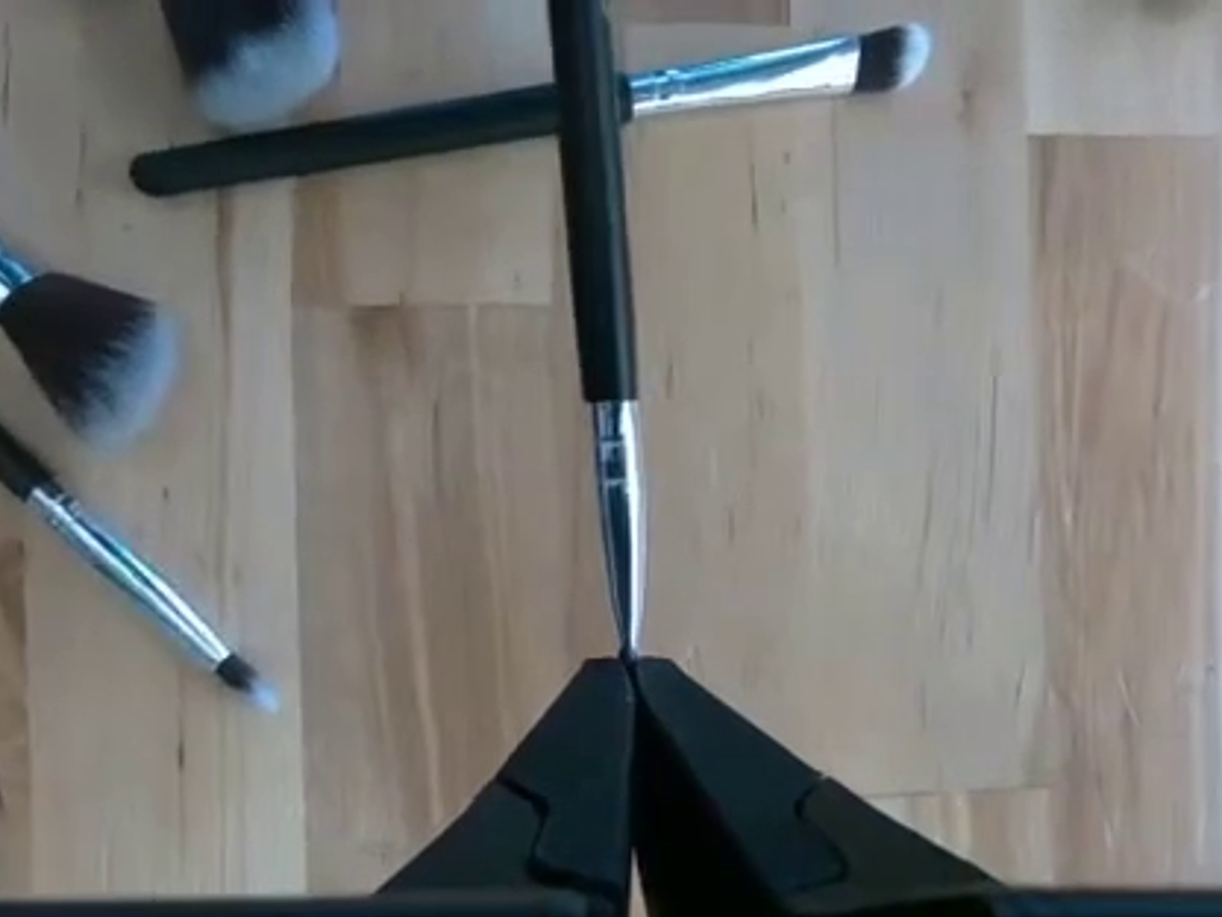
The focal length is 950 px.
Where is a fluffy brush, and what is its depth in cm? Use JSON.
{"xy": [259, 45], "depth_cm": 14.7}
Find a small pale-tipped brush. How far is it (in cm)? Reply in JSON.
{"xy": [13, 465], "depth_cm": 15.1}
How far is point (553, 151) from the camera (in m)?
0.16
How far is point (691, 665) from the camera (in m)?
0.16
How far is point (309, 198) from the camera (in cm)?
15.8
